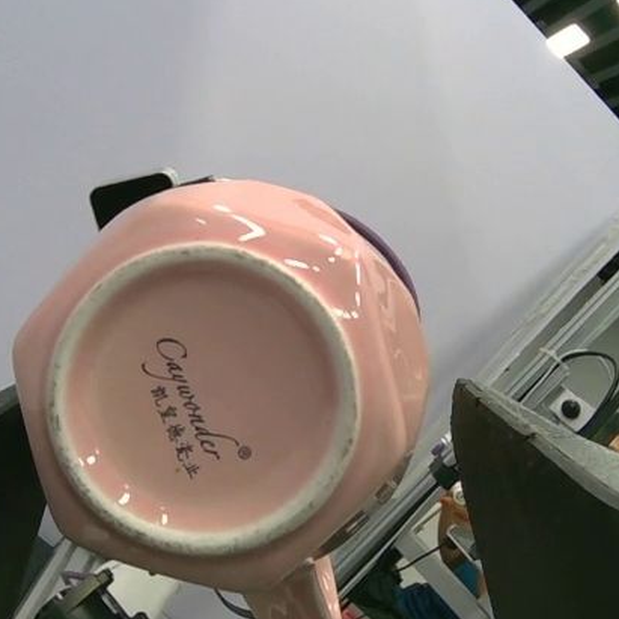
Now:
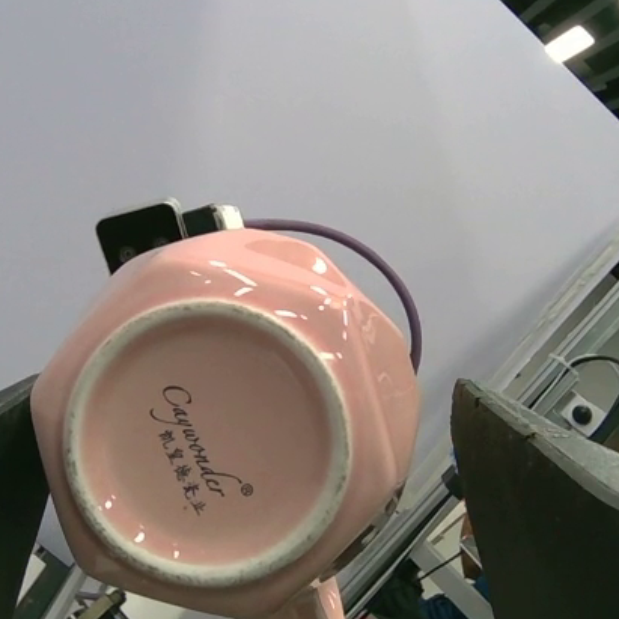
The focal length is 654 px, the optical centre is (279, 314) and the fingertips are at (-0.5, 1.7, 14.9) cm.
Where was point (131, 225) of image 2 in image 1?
[126, 193]
